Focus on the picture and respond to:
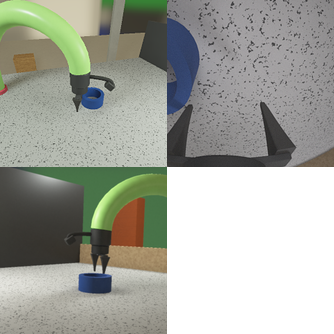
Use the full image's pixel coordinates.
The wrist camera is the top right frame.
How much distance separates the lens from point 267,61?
0.541ft

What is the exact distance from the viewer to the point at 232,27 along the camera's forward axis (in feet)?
0.436

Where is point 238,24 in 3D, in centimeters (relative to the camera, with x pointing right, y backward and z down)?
(-1.2, -13.2, -6.4)

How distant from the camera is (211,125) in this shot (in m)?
0.218

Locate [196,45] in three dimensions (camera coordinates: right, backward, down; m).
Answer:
(-0.059, -0.132, -0.043)

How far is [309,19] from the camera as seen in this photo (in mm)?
140

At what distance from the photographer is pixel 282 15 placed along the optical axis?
134 millimetres

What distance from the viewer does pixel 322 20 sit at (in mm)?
143

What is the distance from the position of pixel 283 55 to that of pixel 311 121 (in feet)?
0.636

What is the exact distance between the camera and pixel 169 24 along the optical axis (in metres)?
0.095

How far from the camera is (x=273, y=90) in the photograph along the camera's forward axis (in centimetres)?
19.5

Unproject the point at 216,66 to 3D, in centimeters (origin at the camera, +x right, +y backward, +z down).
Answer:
(-4.2, -15.5, -2.1)

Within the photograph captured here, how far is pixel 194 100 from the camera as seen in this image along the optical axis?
18.0 cm
